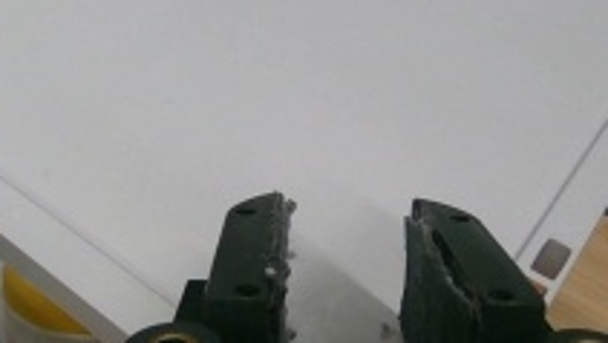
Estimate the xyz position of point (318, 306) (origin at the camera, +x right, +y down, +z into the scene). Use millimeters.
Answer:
(2, 22, 101)

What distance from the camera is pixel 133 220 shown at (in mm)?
124

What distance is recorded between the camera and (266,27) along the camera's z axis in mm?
177

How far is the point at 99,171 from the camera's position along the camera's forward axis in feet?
0.437

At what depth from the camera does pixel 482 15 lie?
0.615 feet

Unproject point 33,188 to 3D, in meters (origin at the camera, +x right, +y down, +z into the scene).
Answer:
(-0.055, 0.004, 0.127)

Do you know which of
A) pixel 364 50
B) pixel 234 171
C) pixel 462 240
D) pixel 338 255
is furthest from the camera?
pixel 364 50

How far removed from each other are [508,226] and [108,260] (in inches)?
3.13

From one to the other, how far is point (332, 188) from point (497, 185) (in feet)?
0.119

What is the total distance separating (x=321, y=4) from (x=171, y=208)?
88 millimetres

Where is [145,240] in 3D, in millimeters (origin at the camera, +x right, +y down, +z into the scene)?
(-31, 14, 121)

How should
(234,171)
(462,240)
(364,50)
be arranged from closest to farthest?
(462,240)
(234,171)
(364,50)

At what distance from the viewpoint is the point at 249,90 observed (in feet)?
0.514

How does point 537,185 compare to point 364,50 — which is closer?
point 537,185

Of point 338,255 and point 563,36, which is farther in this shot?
point 563,36

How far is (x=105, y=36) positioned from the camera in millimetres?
168

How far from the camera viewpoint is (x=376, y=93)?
15.9cm

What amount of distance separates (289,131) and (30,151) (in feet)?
0.188

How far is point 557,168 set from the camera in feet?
0.467

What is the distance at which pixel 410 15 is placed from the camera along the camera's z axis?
0.609 feet

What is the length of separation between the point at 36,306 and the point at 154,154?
121 millimetres

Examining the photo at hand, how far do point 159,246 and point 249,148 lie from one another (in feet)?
0.110

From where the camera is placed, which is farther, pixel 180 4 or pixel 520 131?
pixel 180 4
